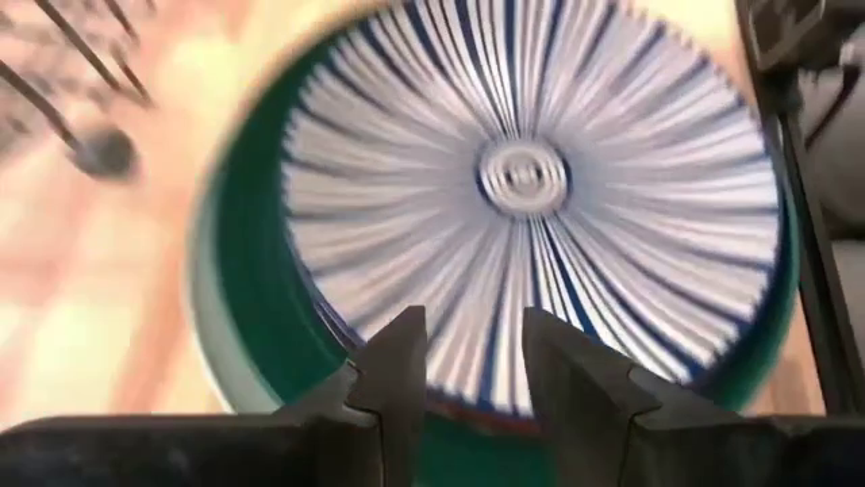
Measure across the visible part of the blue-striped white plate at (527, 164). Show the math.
True size ≈ 19.7 cm
Edges: (287, 209), (779, 209)
Size in the image = 779 − 287 = 492 px
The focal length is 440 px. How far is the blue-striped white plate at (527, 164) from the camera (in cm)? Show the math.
Depth = focal length × true size ÷ size in the image = 440 × 19.7 ÷ 492 = 17.6 cm
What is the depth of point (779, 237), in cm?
16.9
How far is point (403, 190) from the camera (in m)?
0.18
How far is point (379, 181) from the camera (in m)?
0.19
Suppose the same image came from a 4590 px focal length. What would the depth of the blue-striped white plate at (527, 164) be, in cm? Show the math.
Depth = focal length × true size ÷ size in the image = 4590 × 19.7 ÷ 492 = 183.8 cm
